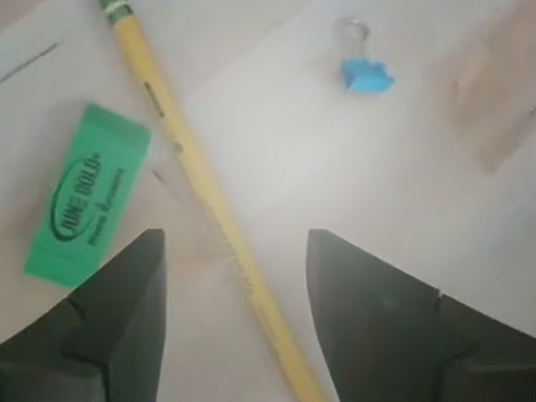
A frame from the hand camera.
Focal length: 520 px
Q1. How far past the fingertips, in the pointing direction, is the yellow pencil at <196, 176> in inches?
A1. About 1.7 inches.

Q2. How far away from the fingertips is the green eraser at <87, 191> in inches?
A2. About 1.9 inches.

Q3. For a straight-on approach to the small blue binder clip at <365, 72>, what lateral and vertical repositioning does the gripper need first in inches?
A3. Right by 1.6 inches, then up by 1.0 inches.

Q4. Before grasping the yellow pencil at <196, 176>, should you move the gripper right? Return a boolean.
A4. False

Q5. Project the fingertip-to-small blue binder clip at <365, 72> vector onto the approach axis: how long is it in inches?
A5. About 2.6 inches.

